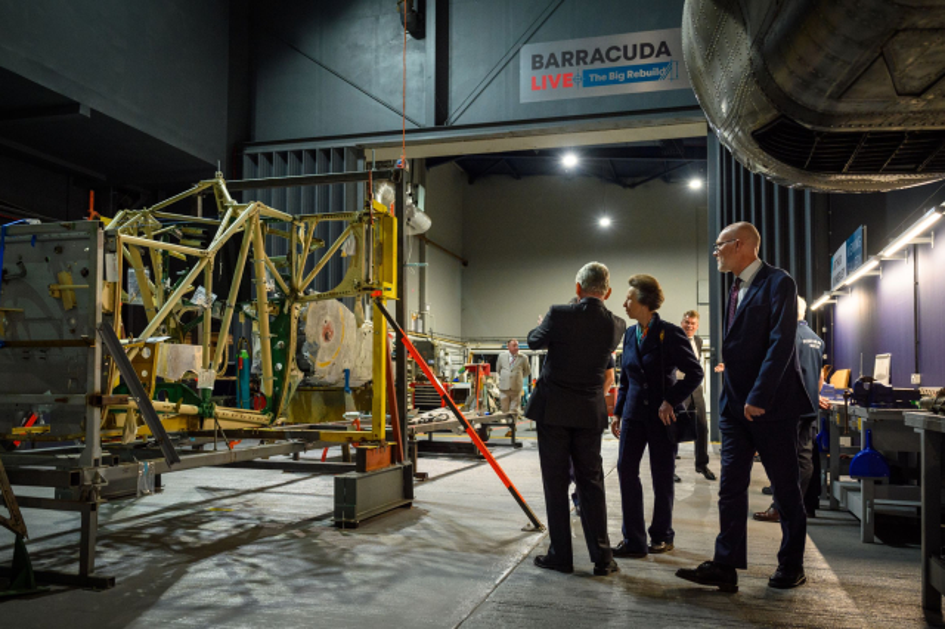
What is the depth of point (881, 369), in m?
6.070
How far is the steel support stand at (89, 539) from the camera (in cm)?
337.5
